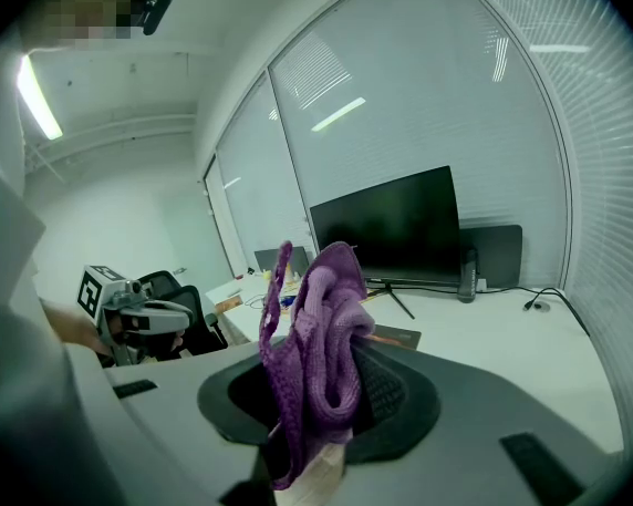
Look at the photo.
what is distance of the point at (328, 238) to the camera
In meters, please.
0.78

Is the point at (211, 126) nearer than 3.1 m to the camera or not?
Yes

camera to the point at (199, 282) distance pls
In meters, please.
2.39

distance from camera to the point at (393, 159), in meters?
0.61

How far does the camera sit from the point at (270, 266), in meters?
1.52

